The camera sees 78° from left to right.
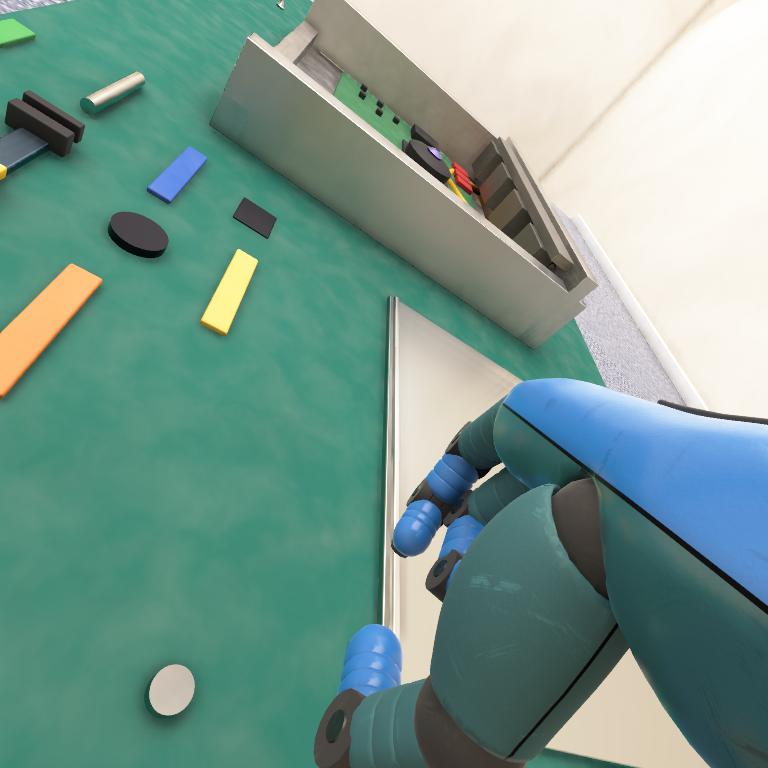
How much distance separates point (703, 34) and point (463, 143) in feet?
6.39

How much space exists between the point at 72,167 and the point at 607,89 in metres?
3.04

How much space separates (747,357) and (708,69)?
62.25 inches

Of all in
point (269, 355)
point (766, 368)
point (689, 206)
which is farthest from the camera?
point (689, 206)

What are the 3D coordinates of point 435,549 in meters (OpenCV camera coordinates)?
(0.045, 0.143, 0.411)

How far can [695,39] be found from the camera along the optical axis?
233.5cm

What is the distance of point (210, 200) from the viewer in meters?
0.53

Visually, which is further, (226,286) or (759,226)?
(759,226)

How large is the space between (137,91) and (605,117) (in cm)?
286.8

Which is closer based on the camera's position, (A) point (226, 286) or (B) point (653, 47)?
(A) point (226, 286)

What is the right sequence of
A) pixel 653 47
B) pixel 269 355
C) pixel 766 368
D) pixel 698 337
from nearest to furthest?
pixel 269 355 → pixel 766 368 → pixel 698 337 → pixel 653 47

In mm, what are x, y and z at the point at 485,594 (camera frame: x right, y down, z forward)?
(17, 36, 82)

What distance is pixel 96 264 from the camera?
0.38 meters

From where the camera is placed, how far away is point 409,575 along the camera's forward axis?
377 millimetres

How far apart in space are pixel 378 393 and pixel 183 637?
29.8 centimetres

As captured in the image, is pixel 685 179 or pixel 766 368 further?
pixel 685 179

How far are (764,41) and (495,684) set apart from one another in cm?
282.5

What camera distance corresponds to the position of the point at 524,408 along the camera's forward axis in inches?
4.59

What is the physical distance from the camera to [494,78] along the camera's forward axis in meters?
2.61

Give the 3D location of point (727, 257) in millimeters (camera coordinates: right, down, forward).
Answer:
(1178, -434, 1631)

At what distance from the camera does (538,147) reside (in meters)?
2.85

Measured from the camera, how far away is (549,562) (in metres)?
0.08

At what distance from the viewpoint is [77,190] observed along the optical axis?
1.370 feet
